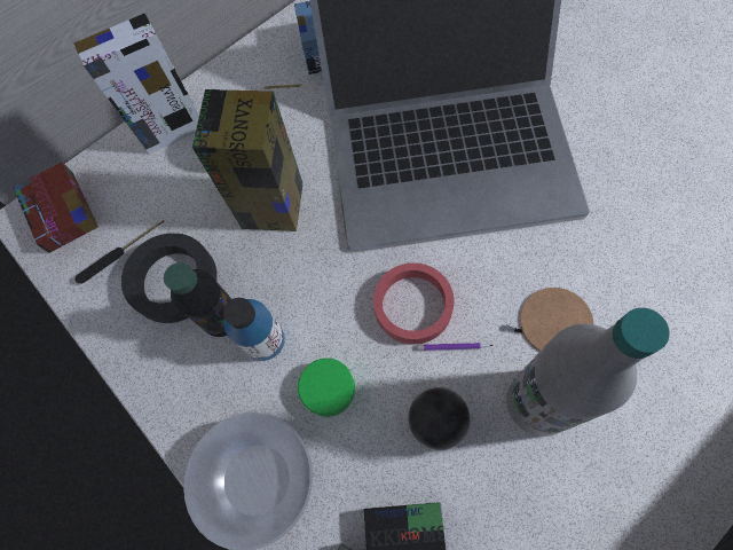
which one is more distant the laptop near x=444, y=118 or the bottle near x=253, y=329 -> Farther: the laptop
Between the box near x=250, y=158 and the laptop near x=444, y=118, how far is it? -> Estimated: 31.4 cm.
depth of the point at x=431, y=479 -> 61.5 cm from the camera.
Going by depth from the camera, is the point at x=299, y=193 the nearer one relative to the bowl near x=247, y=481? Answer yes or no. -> No.
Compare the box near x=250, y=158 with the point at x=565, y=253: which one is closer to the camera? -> The nearer one is the box near x=250, y=158.
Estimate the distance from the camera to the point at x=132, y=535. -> Close to 117.6 cm.
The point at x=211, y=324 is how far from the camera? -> It's 64.4 cm away.
